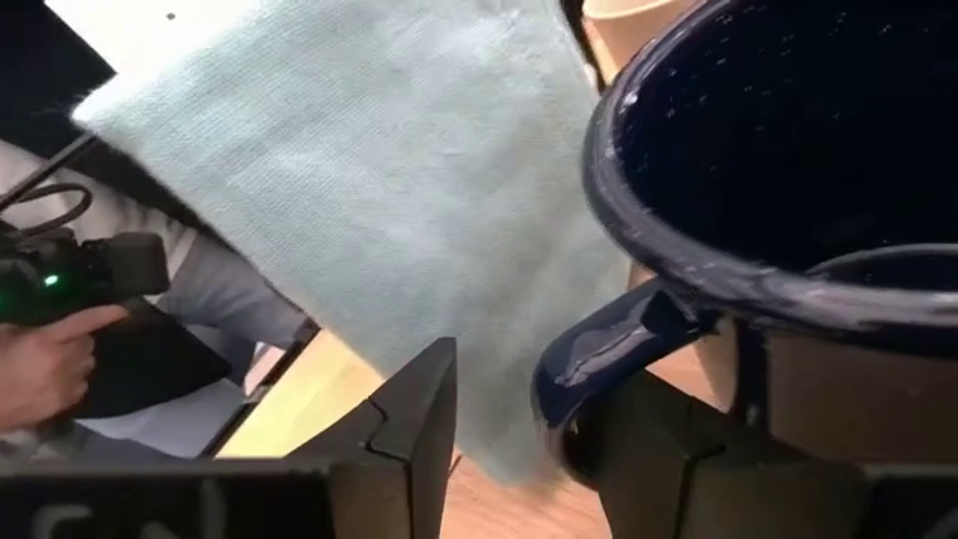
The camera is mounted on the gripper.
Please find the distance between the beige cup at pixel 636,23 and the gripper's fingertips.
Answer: Around 16.5 centimetres, I'd say.
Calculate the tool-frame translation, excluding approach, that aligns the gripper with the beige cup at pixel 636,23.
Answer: Shift 5.6 centimetres to the right and 8.2 centimetres up.
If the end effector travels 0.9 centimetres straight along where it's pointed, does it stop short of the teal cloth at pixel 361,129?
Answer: Yes
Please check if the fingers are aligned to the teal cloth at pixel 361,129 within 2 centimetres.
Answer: No
